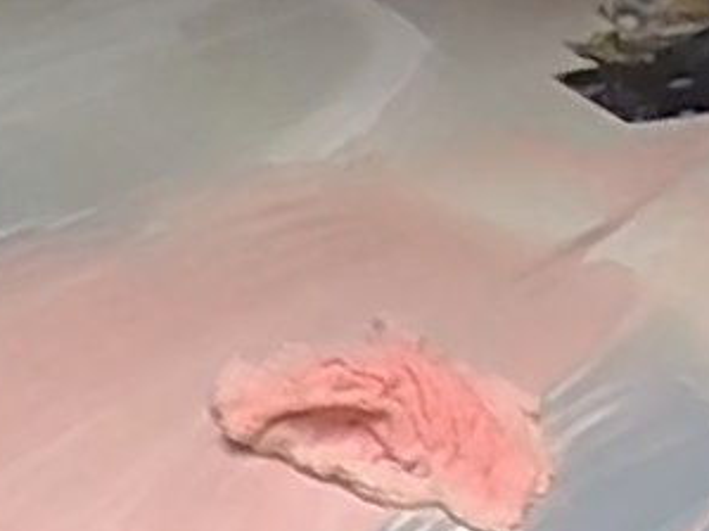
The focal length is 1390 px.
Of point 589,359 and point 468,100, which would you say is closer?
point 589,359

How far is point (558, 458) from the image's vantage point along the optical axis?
22.27 inches

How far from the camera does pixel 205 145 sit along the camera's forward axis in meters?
0.905

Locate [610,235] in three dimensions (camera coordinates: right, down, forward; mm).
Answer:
(134, -15, 732)

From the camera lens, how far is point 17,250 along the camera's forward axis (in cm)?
74.5

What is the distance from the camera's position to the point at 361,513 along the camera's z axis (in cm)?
52.5

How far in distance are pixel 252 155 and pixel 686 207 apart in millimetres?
267

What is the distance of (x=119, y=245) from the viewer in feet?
2.492

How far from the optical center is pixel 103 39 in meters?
1.113

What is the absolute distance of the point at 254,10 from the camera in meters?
1.196

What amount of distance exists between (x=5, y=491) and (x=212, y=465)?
83 millimetres

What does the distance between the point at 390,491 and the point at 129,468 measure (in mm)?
113

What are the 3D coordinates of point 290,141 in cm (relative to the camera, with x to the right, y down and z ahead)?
(-3.9, -7.6, 85.6)

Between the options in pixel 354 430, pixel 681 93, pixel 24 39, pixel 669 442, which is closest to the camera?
pixel 354 430

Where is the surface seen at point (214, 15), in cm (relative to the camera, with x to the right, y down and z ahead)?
(-11.8, -21.1, 118.6)

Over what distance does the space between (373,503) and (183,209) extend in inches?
12.51

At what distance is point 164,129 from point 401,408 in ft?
1.494

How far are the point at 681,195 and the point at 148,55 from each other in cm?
47.6

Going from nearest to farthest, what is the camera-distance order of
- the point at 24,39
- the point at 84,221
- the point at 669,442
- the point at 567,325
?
the point at 669,442, the point at 567,325, the point at 84,221, the point at 24,39

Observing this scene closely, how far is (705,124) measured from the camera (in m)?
0.901

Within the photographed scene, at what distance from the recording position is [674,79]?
0.980 metres

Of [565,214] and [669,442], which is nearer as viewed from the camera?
[669,442]

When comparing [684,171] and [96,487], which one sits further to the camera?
[684,171]
